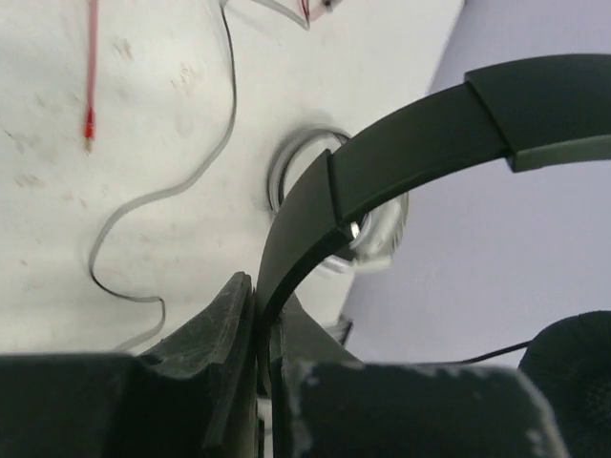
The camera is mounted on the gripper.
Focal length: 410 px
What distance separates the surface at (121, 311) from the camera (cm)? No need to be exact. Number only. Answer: 44
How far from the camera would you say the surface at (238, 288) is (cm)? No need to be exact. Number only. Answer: 12
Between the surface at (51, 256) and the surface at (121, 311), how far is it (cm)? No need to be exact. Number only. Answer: 11
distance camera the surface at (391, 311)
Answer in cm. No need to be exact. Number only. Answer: 88
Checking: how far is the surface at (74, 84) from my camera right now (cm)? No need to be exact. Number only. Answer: 32
